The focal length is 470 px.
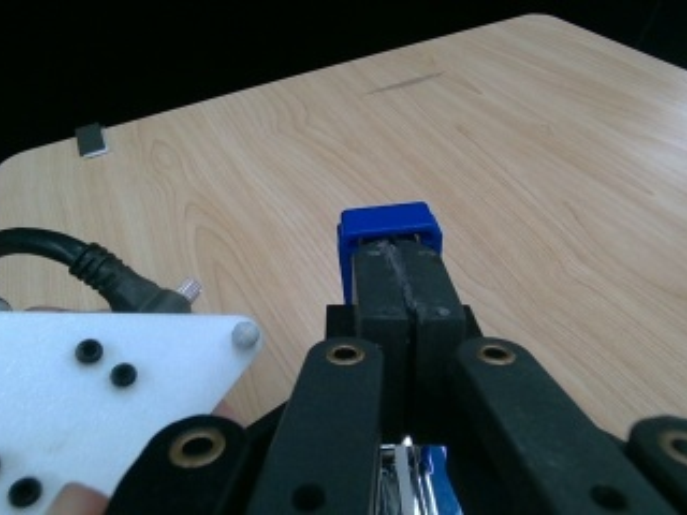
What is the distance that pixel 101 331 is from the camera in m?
0.08

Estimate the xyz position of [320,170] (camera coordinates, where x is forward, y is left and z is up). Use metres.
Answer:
(0.353, 0.017, 0.066)

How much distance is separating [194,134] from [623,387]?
0.36 metres

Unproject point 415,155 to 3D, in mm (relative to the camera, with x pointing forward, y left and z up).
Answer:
(361, -56, 79)

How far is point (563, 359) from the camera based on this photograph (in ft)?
0.76

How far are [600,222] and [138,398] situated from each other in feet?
0.98

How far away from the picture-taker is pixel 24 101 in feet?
2.98

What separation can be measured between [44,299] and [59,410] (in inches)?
9.59

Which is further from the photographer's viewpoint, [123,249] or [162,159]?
[162,159]

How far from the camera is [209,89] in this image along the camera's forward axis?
37.97 inches

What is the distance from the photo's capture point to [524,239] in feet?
0.95

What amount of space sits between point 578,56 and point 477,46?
102 millimetres

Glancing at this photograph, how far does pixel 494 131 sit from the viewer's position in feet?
1.24

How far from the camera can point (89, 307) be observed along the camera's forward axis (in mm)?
273

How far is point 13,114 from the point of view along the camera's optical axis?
921mm

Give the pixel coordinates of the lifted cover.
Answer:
[389,230]

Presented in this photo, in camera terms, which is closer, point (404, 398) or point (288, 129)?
point (404, 398)

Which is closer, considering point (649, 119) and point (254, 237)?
point (254, 237)
